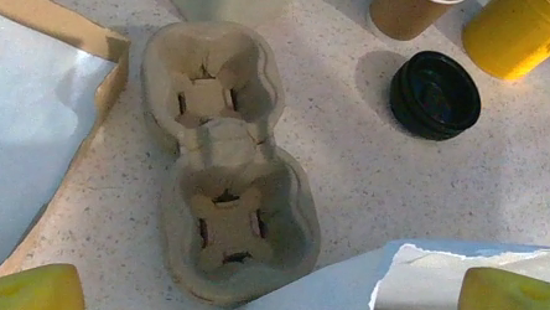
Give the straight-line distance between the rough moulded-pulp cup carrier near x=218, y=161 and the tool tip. About 252 millimeters from the rough moulded-pulp cup carrier near x=218, y=161.
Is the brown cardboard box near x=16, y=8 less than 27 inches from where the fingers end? Yes
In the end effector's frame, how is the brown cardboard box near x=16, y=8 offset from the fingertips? In the gripper's own frame, the offset from the fingertips to the brown cardboard box near x=16, y=8 is 219 millimeters left, 32 millimeters down and 338 millimeters forward.
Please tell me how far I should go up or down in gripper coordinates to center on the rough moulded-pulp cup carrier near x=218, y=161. The gripper's vertical error to the rough moulded-pulp cup carrier near x=218, y=161, expressed in its own frame, is 112 millimeters down.
